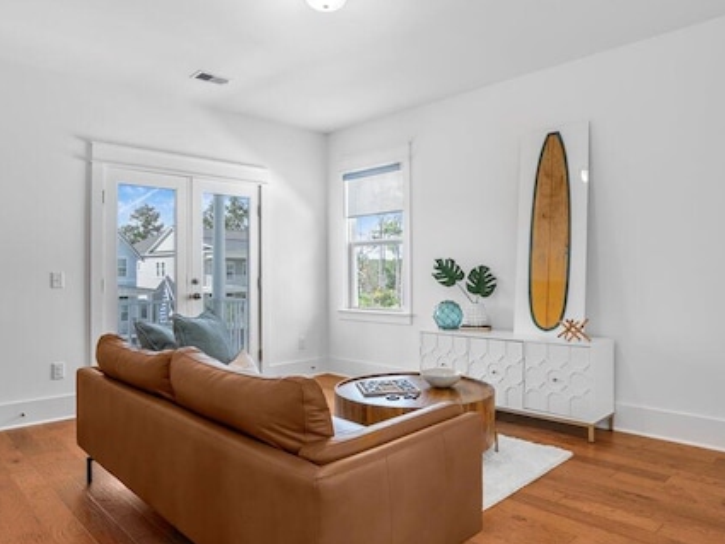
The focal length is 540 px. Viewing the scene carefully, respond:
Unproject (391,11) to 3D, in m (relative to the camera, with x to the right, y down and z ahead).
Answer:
(0.17, -1.50, 3.13)

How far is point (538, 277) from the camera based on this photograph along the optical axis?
3966 millimetres

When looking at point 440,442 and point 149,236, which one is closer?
point 440,442

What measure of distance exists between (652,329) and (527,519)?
5.93 feet

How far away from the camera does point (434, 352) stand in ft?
13.9

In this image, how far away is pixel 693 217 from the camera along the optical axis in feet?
11.1

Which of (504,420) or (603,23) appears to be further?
(504,420)

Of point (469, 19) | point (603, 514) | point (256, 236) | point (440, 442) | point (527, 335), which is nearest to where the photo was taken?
point (440, 442)

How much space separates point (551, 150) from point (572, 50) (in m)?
0.68

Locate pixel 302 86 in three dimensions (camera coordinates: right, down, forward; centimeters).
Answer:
(-48, -150, 440)

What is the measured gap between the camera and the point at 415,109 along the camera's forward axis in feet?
16.4

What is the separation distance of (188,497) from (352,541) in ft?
2.34

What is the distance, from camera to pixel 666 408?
3483 mm

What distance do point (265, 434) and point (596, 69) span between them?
3.50m

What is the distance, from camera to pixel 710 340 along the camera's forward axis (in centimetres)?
331

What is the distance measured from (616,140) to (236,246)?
3301mm

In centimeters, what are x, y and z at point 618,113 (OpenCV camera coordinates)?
(175, -108, 371)

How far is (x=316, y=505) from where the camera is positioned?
4.44 feet

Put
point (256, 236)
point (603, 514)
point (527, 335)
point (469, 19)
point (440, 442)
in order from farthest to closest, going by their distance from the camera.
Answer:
point (256, 236), point (527, 335), point (469, 19), point (603, 514), point (440, 442)

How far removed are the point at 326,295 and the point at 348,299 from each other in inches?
12.1

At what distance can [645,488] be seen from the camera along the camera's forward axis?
2.70 m

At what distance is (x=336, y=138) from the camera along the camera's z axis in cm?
577

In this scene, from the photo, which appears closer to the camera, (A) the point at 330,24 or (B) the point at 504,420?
(A) the point at 330,24
